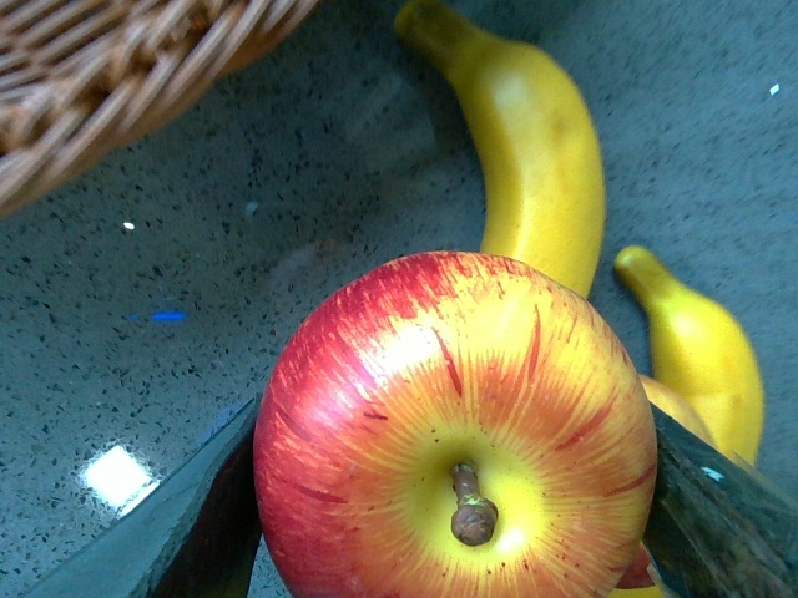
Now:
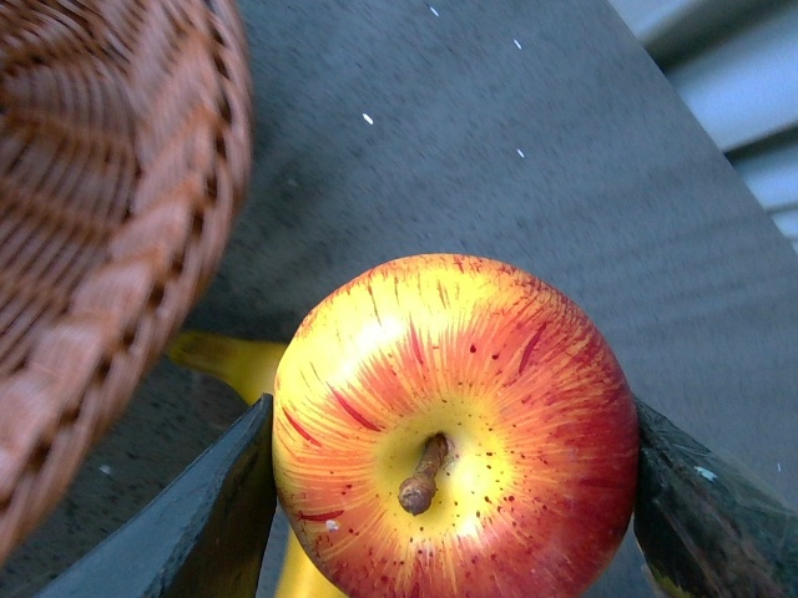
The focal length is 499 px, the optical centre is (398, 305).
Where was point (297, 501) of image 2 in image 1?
moved
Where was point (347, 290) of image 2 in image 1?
moved
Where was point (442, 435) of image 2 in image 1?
moved
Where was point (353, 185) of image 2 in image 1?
out of view
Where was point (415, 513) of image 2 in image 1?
moved
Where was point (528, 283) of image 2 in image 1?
moved
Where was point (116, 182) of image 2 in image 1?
out of view
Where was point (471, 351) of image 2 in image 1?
moved
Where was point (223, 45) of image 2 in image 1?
out of view
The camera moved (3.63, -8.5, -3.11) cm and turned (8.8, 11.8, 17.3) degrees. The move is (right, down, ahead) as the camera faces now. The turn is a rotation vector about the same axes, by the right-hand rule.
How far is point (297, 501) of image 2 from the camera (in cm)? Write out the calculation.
Match in image 1: it moved, so can't triangulate
Estimated depth ≈ 8.3 cm
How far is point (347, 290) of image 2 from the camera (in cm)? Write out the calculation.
Match in image 1: it moved, so can't triangulate
Estimated depth ≈ 8.9 cm
